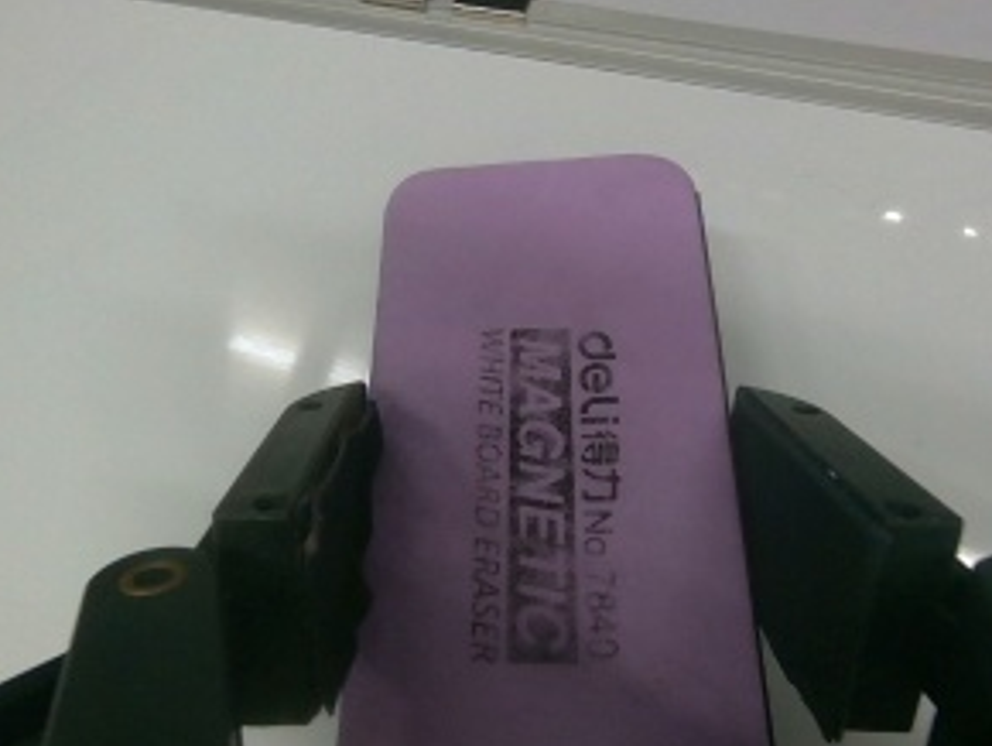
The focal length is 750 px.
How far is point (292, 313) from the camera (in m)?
0.15
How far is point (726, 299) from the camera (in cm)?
14.1
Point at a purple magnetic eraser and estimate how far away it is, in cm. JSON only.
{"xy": [552, 699], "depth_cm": 7.8}
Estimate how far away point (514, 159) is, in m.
0.16
